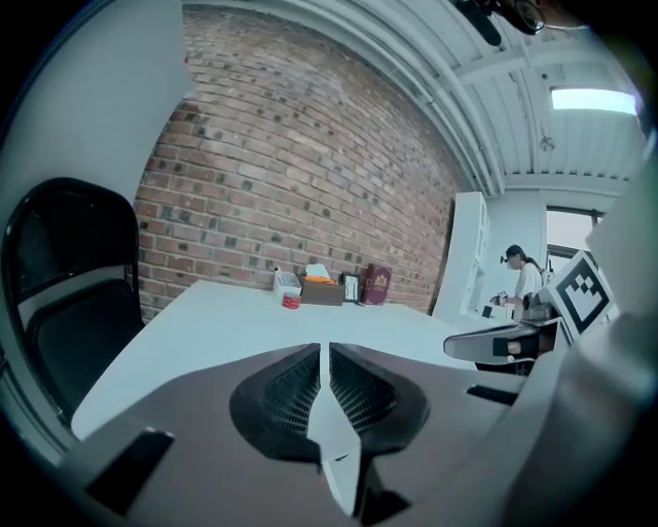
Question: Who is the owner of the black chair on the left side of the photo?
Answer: The photo cannot show this.

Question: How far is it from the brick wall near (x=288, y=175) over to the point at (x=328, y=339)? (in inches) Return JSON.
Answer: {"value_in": 25.4}

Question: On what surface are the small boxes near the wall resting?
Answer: A white tabletop.

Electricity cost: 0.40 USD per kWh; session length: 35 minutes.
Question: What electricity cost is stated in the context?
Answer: 0.40 USD per kWh.

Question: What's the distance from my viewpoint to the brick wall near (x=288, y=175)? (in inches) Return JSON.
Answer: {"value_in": 24.0}

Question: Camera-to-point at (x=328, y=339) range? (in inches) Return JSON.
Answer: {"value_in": 15.0}

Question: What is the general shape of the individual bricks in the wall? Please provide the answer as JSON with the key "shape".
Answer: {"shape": "rectangular"}

